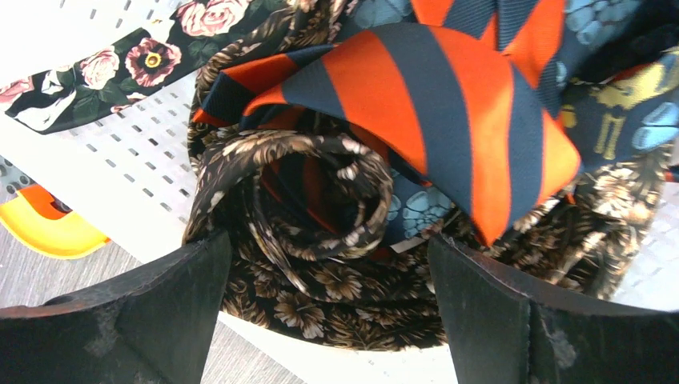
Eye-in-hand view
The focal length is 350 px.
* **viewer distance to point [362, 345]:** 6.1in
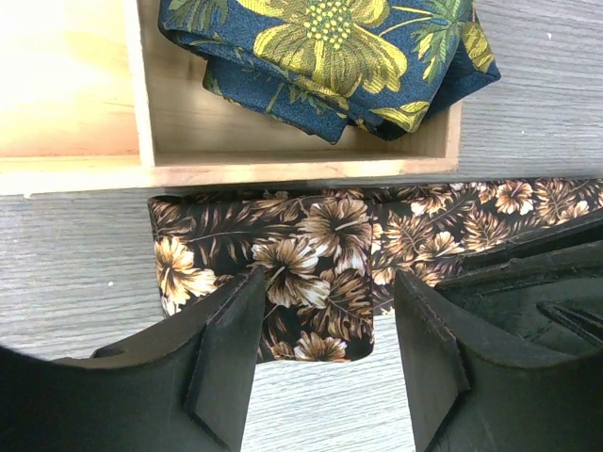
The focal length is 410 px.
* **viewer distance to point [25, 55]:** 5.7in
